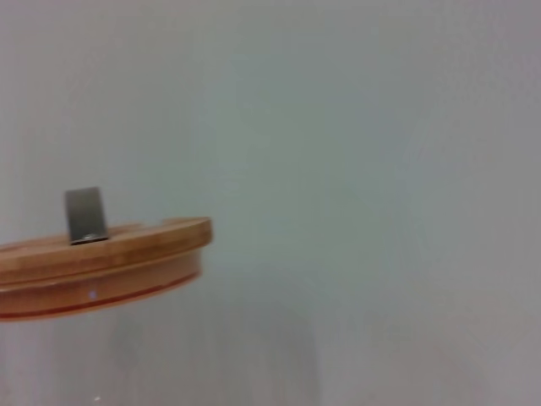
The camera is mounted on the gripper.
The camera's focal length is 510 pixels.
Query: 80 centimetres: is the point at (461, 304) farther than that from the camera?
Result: No.
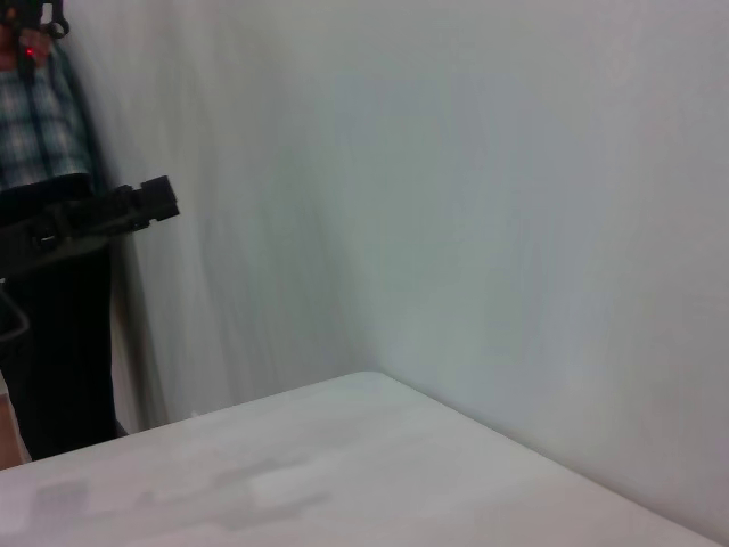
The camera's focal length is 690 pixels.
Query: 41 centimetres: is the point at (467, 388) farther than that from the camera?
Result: Yes.
